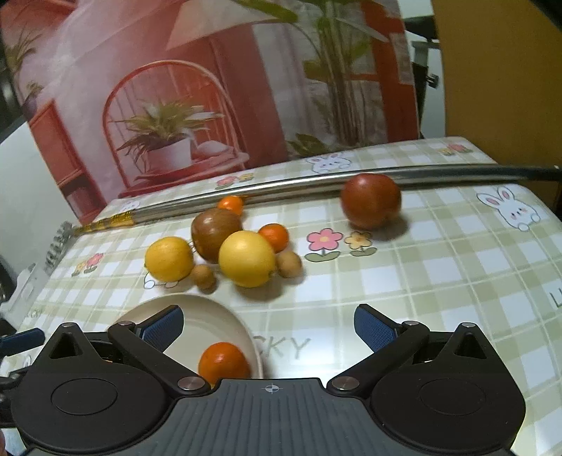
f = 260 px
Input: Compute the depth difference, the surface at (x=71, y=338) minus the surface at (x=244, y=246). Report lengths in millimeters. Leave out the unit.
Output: -188
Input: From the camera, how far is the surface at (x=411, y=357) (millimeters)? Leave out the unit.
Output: 69
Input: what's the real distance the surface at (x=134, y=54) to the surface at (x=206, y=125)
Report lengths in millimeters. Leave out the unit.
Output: 309
